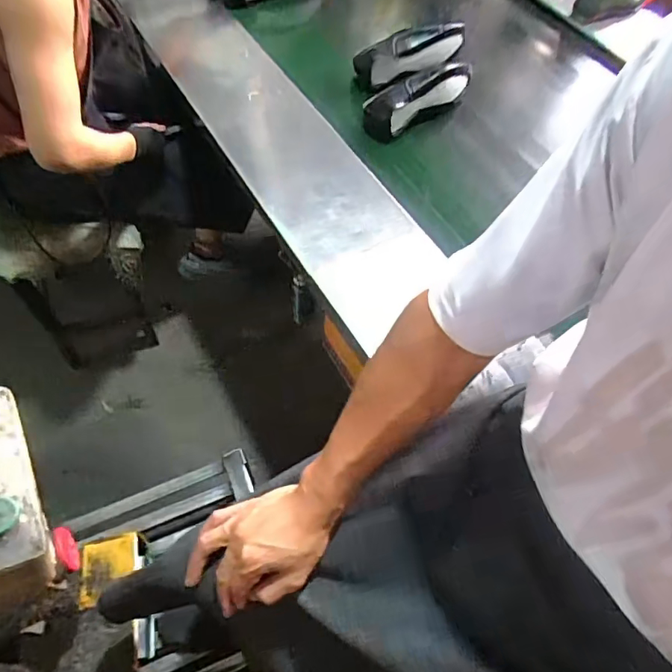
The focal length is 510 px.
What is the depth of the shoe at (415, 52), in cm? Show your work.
Edge pixels: (355, 74), (464, 28)
True span across the line of sight ≈ 27.2 cm
Span in the image = √((464 − 355)² + (74 − 28)²) = 118 px
Distance = focal length × true span ÷ span in the image = 510 × 27.2 ÷ 118 = 117.6 cm
